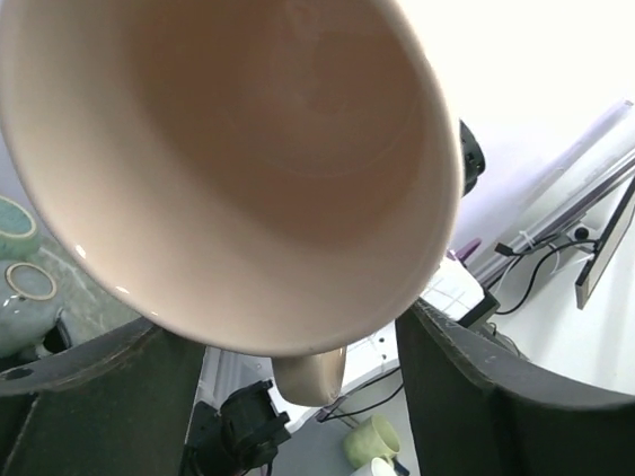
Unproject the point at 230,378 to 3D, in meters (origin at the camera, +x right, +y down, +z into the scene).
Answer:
(-0.154, 0.250, 0.780)

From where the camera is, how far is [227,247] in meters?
0.118

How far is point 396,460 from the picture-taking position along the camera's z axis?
87.7 cm

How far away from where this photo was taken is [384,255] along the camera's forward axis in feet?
0.332

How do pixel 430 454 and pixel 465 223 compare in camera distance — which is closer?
pixel 430 454

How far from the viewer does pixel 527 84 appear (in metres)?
0.763

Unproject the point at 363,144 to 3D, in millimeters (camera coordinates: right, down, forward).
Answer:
(15, -30, 144)

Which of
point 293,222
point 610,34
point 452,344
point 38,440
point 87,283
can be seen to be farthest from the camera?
point 610,34

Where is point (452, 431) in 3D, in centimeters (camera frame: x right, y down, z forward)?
(2.6, 3.7, 8.3)

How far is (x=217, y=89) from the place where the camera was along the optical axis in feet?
0.442

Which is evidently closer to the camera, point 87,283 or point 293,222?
point 293,222

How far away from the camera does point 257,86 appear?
0.142 m

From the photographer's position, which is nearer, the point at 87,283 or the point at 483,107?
the point at 87,283

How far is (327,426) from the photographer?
0.906 m

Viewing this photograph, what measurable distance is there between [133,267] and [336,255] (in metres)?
0.049

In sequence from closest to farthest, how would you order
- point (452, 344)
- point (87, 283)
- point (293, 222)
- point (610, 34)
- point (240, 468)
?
1. point (452, 344)
2. point (293, 222)
3. point (240, 468)
4. point (87, 283)
5. point (610, 34)

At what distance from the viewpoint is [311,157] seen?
14.8cm

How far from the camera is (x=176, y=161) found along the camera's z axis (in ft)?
0.402

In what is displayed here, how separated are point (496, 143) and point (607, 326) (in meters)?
0.563

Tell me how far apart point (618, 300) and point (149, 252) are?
1.156m

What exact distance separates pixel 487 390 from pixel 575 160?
928 mm

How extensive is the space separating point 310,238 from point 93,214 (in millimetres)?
55

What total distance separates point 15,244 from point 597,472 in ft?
1.966
